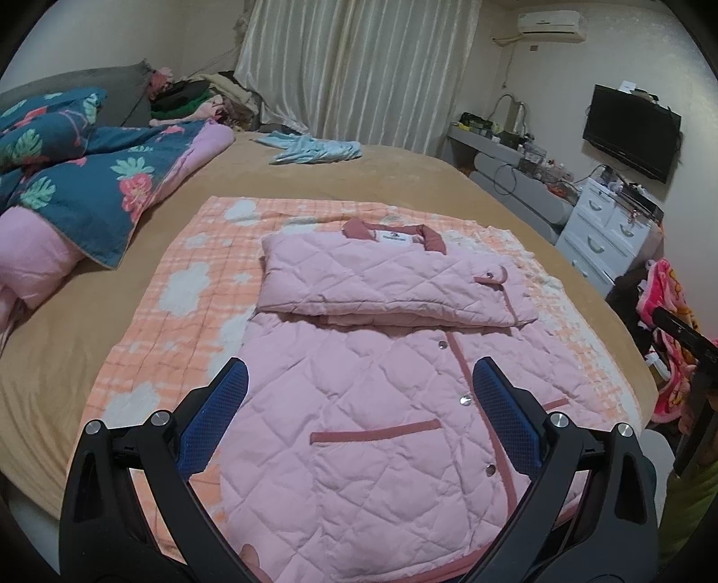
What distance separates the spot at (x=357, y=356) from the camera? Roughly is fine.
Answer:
roughly 34 centimeters
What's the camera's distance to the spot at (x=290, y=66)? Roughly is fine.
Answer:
roughly 192 centimeters
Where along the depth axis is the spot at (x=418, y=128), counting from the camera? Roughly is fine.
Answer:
roughly 254 centimeters
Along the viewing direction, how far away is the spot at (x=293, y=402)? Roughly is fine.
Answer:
roughly 27 centimeters
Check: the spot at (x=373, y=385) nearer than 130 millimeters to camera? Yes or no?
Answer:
no
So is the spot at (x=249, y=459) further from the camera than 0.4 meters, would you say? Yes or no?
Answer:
no
